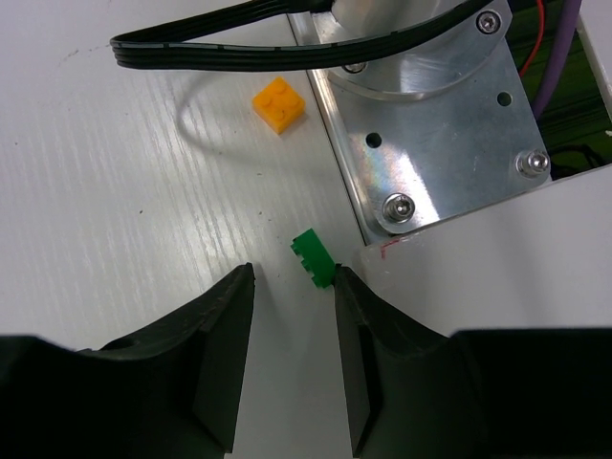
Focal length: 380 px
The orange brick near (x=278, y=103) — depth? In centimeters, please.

15.5 centimeters

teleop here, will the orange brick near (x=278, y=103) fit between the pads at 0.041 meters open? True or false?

true

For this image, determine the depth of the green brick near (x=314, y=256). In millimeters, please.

156 millimeters

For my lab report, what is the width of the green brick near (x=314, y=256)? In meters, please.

0.012 meters

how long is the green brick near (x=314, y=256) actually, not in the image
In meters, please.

0.025 meters

